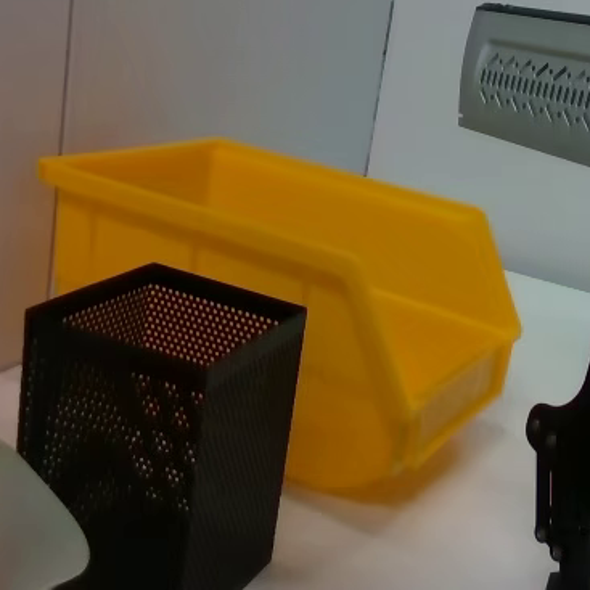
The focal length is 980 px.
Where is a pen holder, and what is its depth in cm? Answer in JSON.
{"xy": [153, 438], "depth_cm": 32.0}
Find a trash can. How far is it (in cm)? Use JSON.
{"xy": [246, 433], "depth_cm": 34.5}
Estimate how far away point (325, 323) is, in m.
0.425
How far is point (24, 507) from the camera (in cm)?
32.1
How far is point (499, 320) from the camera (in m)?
0.526
